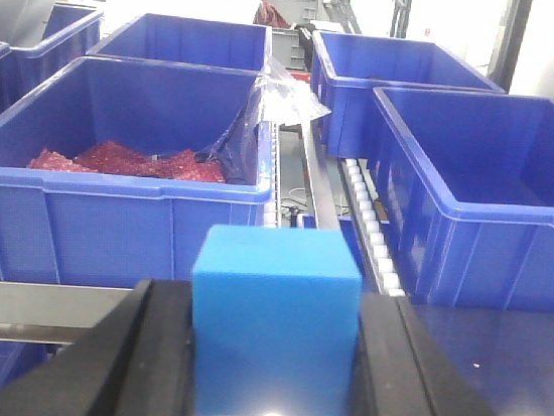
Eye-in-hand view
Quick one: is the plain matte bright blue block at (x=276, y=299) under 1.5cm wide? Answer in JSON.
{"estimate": false}
